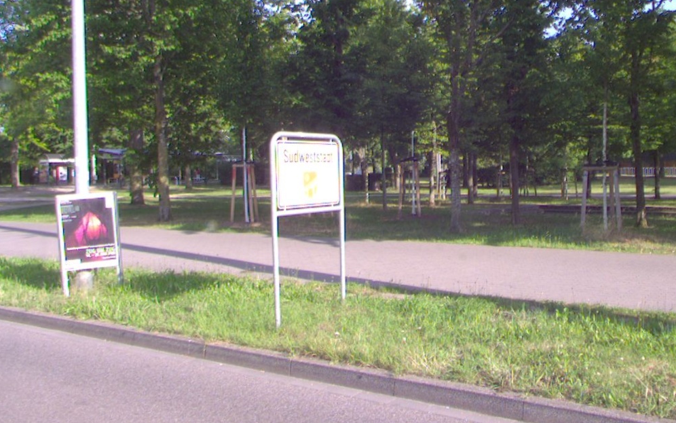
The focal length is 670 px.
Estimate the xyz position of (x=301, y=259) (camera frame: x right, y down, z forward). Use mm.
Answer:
(-524, 695, 10342)

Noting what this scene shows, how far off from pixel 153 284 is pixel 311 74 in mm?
6956

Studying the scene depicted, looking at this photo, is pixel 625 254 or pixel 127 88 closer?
pixel 625 254

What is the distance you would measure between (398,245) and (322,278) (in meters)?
2.89

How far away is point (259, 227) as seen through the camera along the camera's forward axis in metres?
15.8

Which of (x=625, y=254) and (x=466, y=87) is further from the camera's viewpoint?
(x=466, y=87)

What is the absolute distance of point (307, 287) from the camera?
793 cm

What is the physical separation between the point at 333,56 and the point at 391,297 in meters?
8.07

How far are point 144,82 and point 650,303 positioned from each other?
51.9 ft

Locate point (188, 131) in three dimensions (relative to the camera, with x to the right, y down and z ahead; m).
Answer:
(-4.51, -2.37, 21.03)

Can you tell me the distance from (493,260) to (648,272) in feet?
7.07

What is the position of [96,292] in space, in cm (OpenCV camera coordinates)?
(-292, 95, 862)

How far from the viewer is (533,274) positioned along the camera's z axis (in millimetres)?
8193

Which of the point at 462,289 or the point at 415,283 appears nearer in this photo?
the point at 462,289

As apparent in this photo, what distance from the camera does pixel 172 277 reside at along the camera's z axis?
8.87 m

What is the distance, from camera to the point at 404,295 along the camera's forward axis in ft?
23.9

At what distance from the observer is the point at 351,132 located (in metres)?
15.1

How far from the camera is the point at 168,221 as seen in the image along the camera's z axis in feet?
60.3

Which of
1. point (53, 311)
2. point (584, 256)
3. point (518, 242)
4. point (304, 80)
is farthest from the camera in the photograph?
point (304, 80)

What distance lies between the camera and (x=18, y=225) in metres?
18.1

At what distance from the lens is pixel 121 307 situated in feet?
24.9

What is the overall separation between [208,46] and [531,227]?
389 inches

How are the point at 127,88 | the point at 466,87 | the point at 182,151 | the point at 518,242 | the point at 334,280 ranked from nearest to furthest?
the point at 334,280 < the point at 518,242 < the point at 466,87 < the point at 182,151 < the point at 127,88
